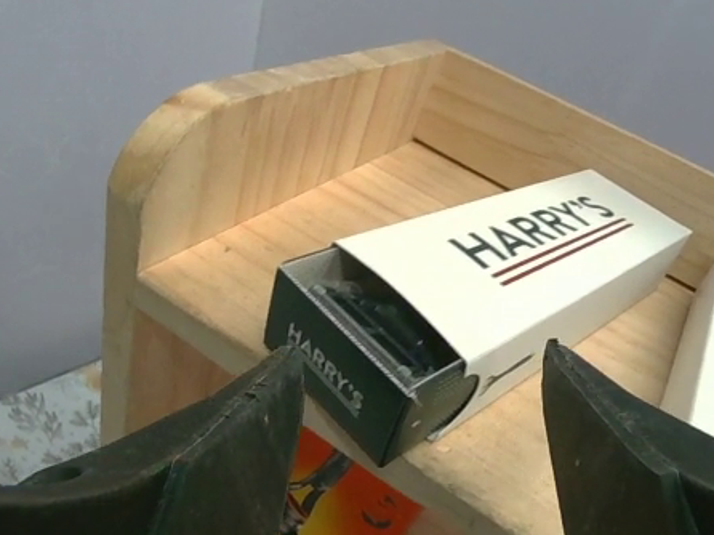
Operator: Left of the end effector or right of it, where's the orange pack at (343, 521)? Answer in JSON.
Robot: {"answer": "left"}
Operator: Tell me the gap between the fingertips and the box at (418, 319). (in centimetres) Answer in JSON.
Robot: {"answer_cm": 2.9}
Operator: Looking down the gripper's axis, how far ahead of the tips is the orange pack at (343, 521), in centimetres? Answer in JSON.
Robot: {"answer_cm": 4.5}
